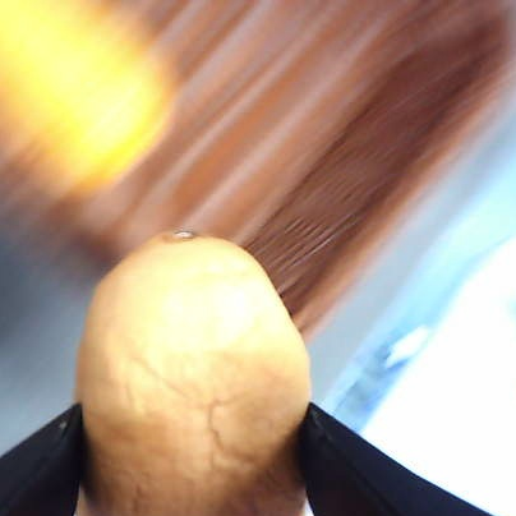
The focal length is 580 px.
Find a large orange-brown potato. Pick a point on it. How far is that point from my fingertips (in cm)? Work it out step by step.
Where the fingertips would meet: at (191, 424), depth ≈ 13.3 cm
Large orange-brown potato: at (194, 410), depth ≈ 10.8 cm
Forward = object depth − fingertip depth = 10.8 − 13.3 = -2.5 cm
Right of the fingertips ≈ 0.1 cm
Down from the fingertips ≈ -0.8 cm
Distance = √(forward² + right² + down²) = √((-2.5)² + 0.1² + (-0.8)²) = 2.6 cm
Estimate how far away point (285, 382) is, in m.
0.116
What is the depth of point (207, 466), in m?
0.110
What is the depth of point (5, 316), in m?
0.342
